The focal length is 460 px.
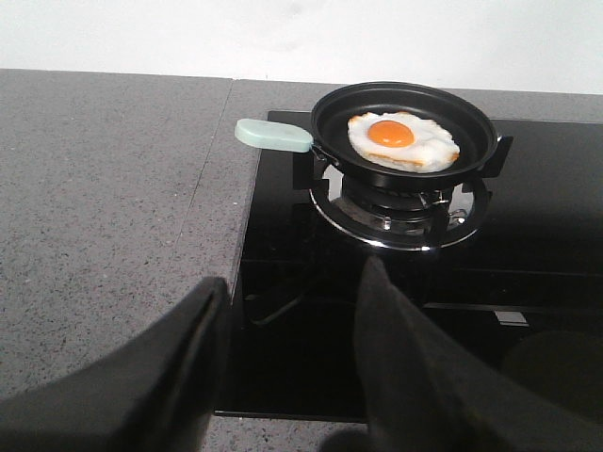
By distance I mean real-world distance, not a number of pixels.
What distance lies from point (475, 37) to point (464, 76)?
2.28 inches

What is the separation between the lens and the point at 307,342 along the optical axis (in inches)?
13.28

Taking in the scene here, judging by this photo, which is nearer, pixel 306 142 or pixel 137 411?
pixel 137 411

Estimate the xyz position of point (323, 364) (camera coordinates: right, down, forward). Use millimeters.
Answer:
(15, 112, 324)

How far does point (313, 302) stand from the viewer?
14.39 inches

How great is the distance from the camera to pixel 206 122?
0.59 m

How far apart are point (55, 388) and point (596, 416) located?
1.114 feet

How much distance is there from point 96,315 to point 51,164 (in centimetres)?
23.4

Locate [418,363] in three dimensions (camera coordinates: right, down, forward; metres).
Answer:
(0.022, 0.029, 0.086)

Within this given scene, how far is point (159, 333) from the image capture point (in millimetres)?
89

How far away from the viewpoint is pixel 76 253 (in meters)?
0.41

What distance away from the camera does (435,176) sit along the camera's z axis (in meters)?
0.35

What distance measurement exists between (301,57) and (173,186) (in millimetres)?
305

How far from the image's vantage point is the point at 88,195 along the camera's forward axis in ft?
1.54

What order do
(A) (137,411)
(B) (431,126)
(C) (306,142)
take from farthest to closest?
(B) (431,126), (C) (306,142), (A) (137,411)

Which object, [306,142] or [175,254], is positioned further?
[175,254]

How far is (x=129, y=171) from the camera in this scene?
502 mm

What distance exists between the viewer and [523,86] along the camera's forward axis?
2.273ft

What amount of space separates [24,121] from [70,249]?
10.40 inches

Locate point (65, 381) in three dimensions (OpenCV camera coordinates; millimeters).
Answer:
(-36, 27, 71)

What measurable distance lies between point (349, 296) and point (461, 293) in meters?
0.09

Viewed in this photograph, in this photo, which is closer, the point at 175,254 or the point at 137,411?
the point at 137,411

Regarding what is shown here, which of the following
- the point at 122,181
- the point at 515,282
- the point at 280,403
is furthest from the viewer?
the point at 122,181
